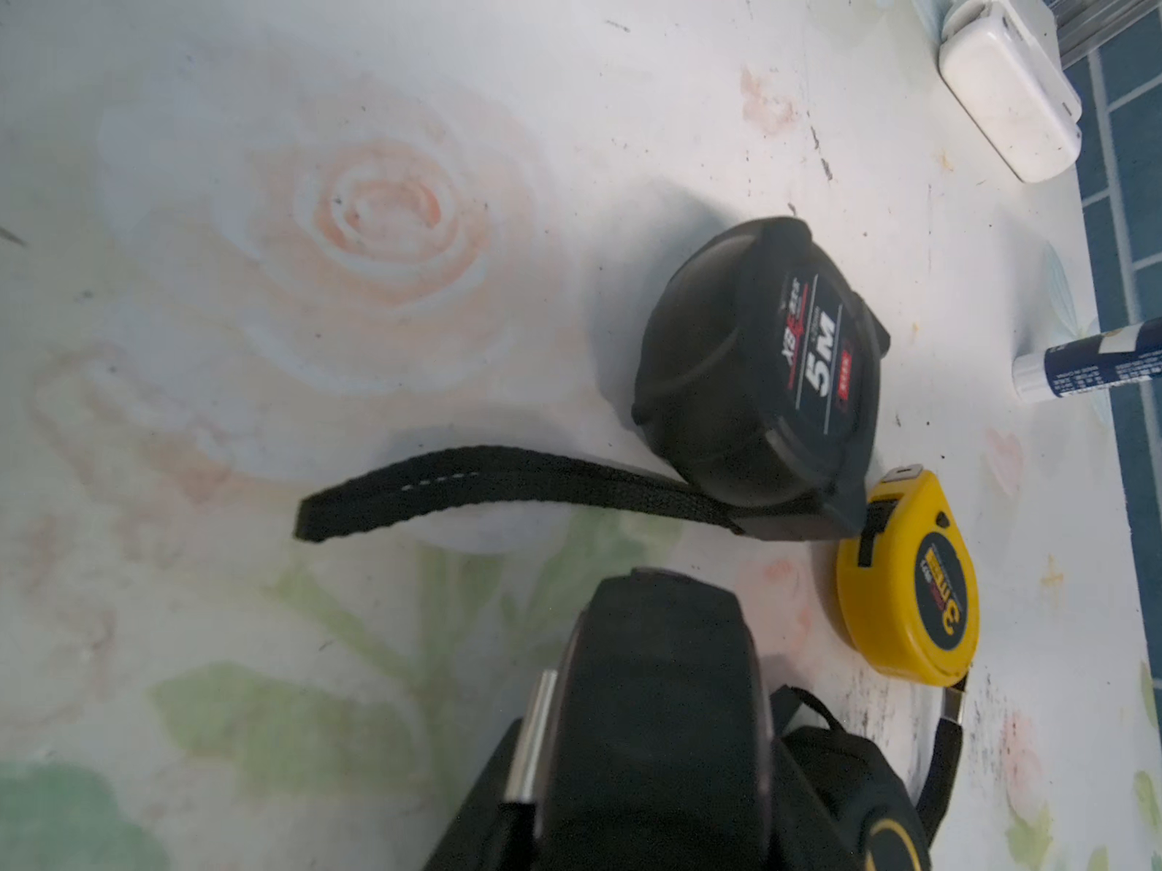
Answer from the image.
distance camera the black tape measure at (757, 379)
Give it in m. 0.108 m
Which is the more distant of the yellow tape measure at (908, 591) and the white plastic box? The white plastic box
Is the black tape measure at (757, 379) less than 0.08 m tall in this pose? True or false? True
